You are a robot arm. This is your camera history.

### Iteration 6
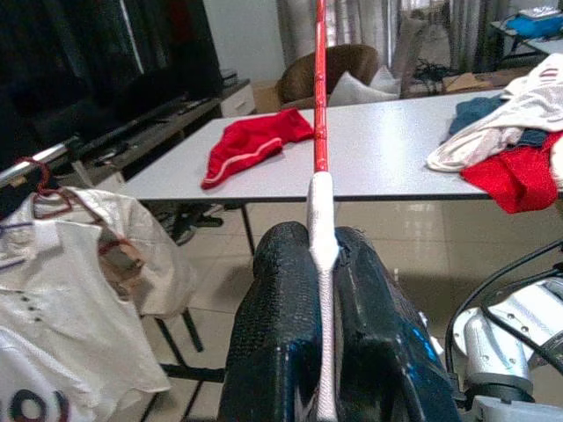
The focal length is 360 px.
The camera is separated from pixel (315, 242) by 3.2 inches.
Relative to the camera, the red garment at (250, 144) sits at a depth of 42.1 inches.
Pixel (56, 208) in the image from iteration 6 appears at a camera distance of 32.8 inches.

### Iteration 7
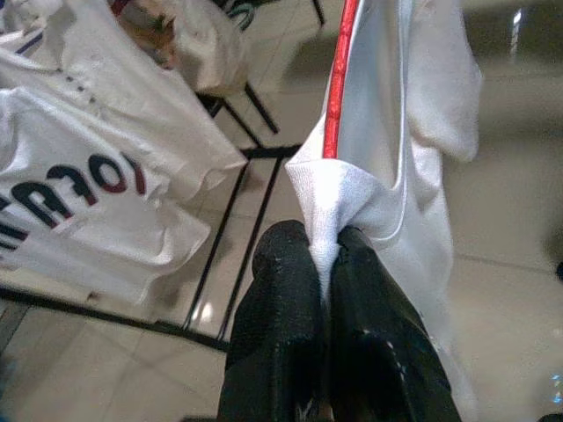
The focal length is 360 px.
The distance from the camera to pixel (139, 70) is 29.4 inches.
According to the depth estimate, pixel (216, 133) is 36.2 inches from the camera.
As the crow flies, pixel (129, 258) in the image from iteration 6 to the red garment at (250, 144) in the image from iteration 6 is 18.4 inches.
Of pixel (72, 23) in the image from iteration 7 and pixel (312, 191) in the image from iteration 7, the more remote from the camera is pixel (72, 23) in the image from iteration 7.
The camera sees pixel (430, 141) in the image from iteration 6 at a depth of 38.3 inches.
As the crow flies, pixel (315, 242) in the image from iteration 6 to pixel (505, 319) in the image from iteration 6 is 12.8 inches.
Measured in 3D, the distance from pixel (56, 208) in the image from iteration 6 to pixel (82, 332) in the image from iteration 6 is 11.6 inches.
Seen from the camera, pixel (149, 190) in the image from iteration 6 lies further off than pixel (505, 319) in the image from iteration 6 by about 27.2 inches.
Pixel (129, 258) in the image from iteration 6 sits 32.7 inches from the camera.
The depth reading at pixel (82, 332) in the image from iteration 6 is 32.7 inches.
